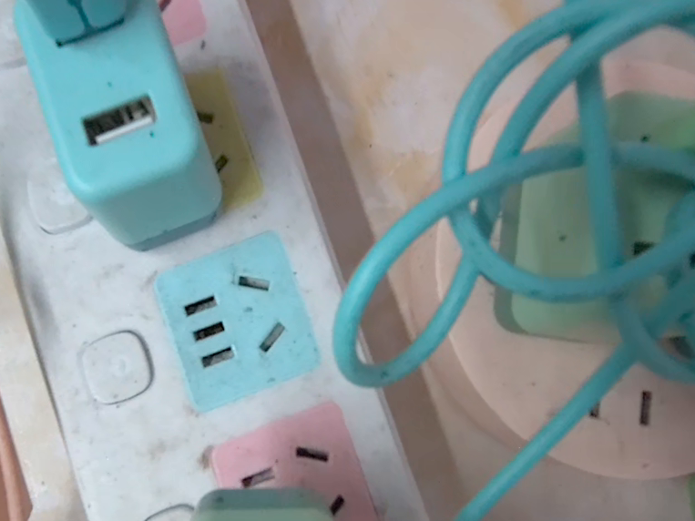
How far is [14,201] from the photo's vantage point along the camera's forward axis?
144 mm

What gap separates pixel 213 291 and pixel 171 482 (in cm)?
4.4

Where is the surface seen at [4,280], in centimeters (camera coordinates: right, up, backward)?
(-10.2, -0.5, -16.9)

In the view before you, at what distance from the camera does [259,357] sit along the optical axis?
0.147m

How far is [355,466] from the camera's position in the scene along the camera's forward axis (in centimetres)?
14.7

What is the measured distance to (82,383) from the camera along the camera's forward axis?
0.460 feet

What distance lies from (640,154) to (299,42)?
0.116m

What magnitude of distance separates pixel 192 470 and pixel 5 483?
0.042 metres

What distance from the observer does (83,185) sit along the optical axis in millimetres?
102

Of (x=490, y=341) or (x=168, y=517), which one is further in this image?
(x=490, y=341)

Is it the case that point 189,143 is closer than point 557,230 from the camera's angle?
Yes

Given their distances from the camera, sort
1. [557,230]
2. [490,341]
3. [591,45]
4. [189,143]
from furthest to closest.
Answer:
[490,341] > [557,230] > [189,143] > [591,45]

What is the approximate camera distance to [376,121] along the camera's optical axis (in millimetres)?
193

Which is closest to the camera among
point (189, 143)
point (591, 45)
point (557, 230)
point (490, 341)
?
point (591, 45)

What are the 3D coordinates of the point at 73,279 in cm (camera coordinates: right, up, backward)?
(-6.8, -0.4, -14.3)

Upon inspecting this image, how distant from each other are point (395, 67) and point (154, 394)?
118 millimetres

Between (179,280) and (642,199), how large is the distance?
0.099 meters

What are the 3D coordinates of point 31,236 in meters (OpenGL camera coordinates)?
(-0.079, 0.006, -0.143)

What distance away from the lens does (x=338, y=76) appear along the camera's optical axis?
193 millimetres

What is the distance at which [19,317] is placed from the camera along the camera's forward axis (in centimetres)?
16.8

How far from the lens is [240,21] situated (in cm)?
15.8

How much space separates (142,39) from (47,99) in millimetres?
19
